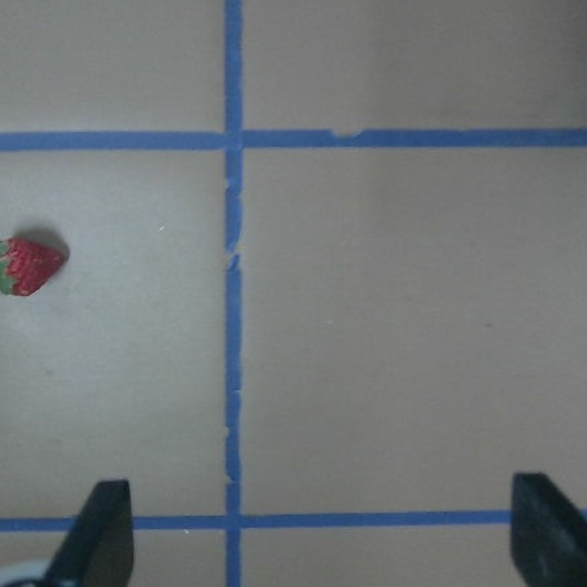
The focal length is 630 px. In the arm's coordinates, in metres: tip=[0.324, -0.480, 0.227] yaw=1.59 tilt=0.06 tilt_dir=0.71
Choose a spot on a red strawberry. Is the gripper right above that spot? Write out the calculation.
Red strawberry: at (23, 264)
Where the gripper would land: (280, 308)
Error right in the picture ~ -0.142 m
Error up in the picture ~ 0.035 m
Picture right, in the arm's axes = (cos(yaw), sin(yaw)) = (cos(1.59), sin(1.59)) = (-0.019, 1.000)
Picture up, in the arm's axes = (-sin(yaw), cos(yaw)) = (-1.000, -0.019)
Move = error right * picture right + error up * picture up = -0.142 * (-0.019, 1.000) + 0.035 * (-1.000, -0.019) = (-0.032, -0.143) m
Goal = tip + move = (0.324, -0.480) + (-0.032, -0.143) = (0.292, -0.623) m
Distance to move = sqrt((-0.032)**2 + (-0.143)**2) = 0.147 m
Lined up (within 0.02 m)? 0.147 >= 0.02, so no
